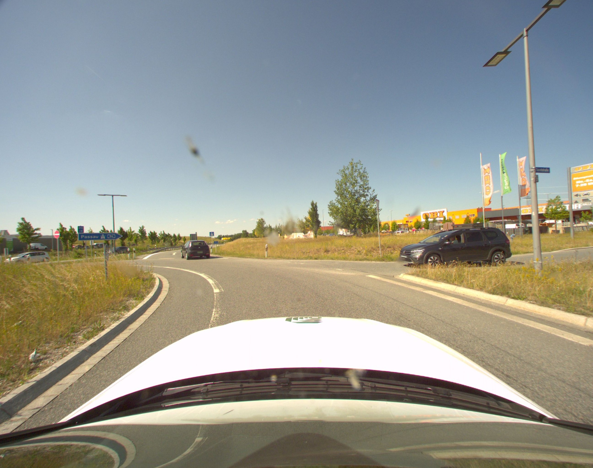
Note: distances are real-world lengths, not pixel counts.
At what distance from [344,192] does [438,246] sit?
2210 centimetres

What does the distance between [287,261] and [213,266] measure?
3982mm

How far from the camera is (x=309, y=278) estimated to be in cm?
746

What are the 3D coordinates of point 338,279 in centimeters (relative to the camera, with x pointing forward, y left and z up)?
(720, -121, -149)

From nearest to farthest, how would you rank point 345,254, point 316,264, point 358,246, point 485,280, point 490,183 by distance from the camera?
point 485,280, point 316,264, point 345,254, point 358,246, point 490,183

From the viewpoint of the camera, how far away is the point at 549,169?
20.4 feet

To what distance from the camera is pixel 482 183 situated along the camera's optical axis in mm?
23909

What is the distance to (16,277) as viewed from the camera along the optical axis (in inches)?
243

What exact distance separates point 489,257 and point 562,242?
54.6 ft

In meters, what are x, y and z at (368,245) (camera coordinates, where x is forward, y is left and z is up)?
(17.43, -5.31, -1.00)

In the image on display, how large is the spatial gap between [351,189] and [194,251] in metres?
21.7

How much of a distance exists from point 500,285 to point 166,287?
8894 millimetres

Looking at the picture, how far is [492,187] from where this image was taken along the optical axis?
22.7 m

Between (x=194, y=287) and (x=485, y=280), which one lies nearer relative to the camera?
(x=485, y=280)

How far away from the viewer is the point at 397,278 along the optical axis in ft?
23.0

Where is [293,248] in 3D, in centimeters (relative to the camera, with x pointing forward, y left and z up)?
(1957, 66, -135)

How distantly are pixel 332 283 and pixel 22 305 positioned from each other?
6.90 m

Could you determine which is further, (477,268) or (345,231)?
(345,231)

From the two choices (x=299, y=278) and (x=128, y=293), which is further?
(x=299, y=278)

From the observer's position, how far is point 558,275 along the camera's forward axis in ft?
19.3

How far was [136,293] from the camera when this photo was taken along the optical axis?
580 cm

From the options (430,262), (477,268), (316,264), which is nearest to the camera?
(477,268)

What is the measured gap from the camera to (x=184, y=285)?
6.95 meters
